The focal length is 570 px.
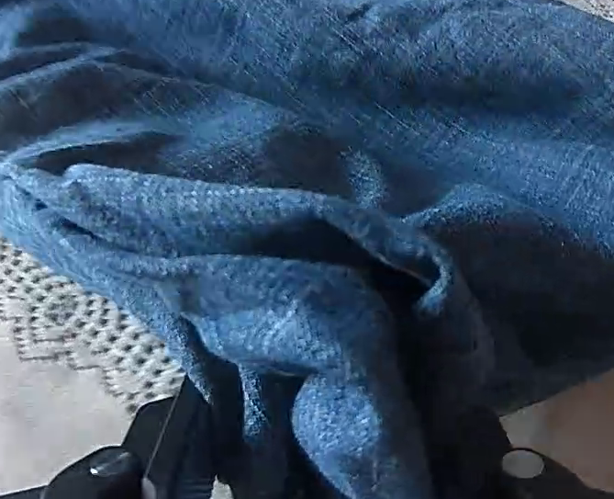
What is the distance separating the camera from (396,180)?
0.511 feet

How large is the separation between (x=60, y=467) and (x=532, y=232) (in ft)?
0.455

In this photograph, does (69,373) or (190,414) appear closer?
(190,414)

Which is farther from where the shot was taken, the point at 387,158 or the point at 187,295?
the point at 387,158

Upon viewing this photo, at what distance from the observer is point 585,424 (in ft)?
0.483

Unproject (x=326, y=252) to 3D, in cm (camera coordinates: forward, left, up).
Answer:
(10.4, -0.4, -0.1)

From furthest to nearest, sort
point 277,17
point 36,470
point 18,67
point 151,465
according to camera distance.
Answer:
point 277,17, point 18,67, point 36,470, point 151,465

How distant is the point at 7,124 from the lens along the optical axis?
5.60 inches

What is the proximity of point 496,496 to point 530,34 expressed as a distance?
0.143 meters

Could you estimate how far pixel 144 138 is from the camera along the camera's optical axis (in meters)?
0.141

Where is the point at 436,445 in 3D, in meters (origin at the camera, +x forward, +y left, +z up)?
(0.091, -0.022, -0.034)

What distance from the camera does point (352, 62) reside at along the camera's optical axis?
173 millimetres

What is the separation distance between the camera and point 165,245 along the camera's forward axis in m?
0.108

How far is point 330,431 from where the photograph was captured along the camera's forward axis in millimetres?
87

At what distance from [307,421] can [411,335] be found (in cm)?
2.4

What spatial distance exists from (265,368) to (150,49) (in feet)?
0.433

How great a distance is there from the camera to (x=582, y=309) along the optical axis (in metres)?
0.130

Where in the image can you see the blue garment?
(274, 105)
